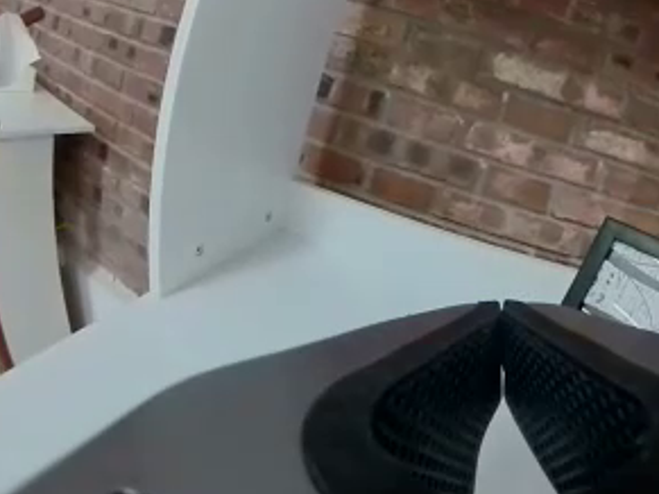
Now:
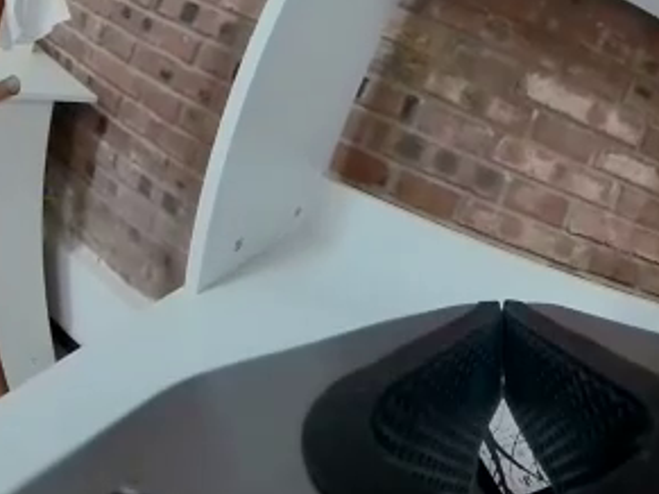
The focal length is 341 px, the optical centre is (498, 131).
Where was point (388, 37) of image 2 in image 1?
[345, 33]
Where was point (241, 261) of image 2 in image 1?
[208, 266]
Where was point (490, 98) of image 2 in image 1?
[456, 84]
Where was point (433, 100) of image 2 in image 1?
[399, 93]
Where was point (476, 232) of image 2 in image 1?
[456, 224]
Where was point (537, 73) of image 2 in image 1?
[504, 52]
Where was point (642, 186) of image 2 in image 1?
[630, 163]
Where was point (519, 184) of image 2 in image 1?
[496, 171]
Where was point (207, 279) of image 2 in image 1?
[170, 284]
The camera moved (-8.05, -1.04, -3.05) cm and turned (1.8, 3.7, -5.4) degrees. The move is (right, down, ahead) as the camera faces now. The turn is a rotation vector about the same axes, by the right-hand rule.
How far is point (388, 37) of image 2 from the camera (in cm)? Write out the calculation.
Same point in image 1: (345, 33)
Lens distortion: too large to triangulate
Estimated depth ~ 54.2 cm
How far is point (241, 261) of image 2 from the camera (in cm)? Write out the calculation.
Same point in image 1: (208, 266)
Lens distortion: too large to triangulate
Estimated depth ~ 29.9 cm
